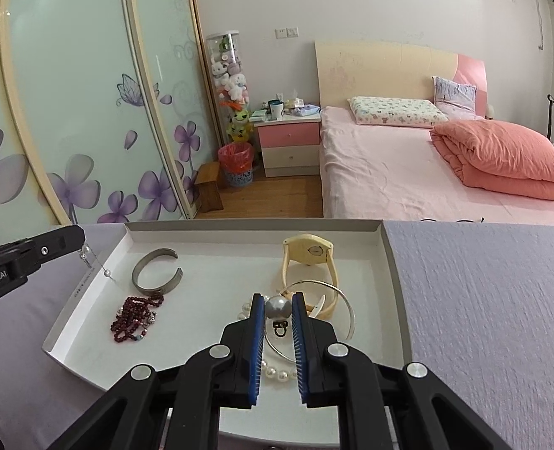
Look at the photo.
the silver cuff at pixel 158,272 z-depth:
0.27 m.
distance from the silver cuff at pixel 158,272 to the cream watch at pixel 310,258:
0.18 m.
front-most of the cream watch at pixel 310,258, the flowered wardrobe at pixel 70,132:
The cream watch.
the white tray at pixel 394,283 z-depth:
0.20 m.
lens-to-spot at 433,356 distance:
0.16 m.
